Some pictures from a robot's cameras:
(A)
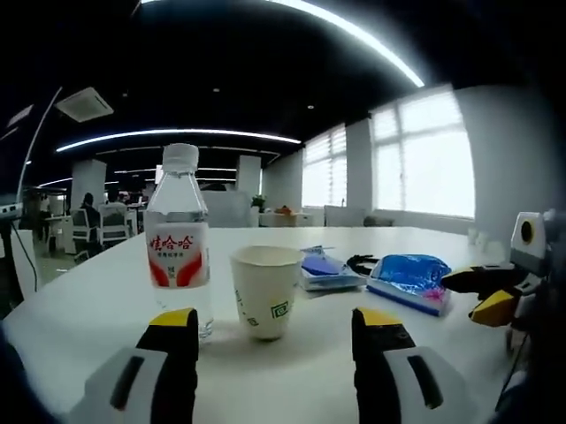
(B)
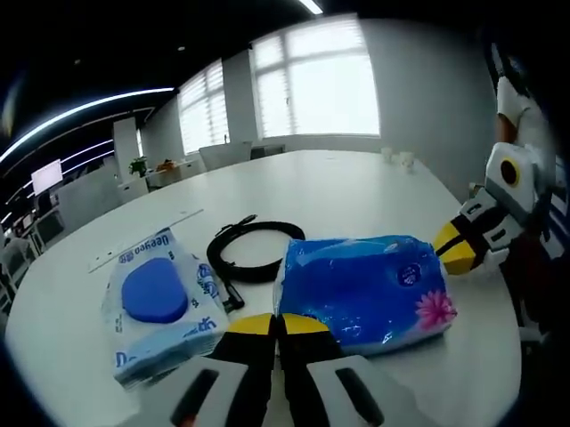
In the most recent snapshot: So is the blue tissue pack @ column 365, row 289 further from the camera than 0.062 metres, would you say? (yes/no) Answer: yes
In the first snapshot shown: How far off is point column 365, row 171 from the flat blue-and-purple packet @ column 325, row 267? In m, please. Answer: 2.88 metres
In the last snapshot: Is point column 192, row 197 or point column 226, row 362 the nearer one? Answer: point column 226, row 362
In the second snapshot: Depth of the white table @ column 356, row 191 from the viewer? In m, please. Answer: 0.41 metres
